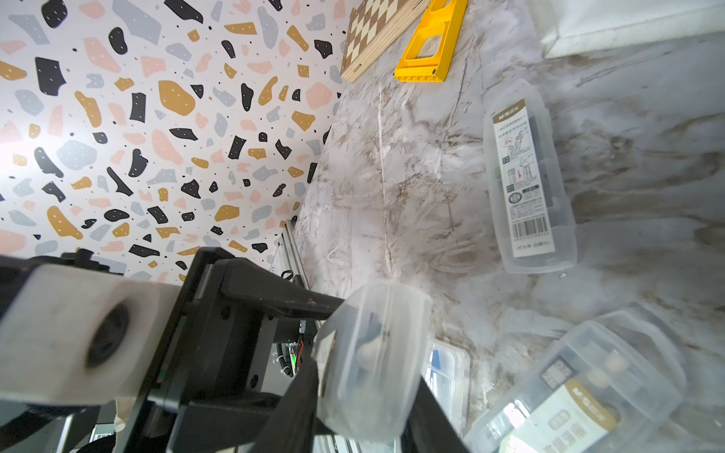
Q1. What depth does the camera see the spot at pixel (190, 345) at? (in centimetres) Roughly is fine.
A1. 12 centimetres.

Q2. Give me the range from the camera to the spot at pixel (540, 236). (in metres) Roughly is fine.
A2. 0.17 metres.

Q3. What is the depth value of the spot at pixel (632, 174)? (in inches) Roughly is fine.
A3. 6 inches.

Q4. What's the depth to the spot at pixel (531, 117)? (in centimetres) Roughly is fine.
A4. 19 centimetres.

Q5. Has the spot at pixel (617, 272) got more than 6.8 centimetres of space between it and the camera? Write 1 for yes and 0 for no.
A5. 1

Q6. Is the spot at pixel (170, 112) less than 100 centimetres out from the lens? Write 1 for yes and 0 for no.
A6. 1

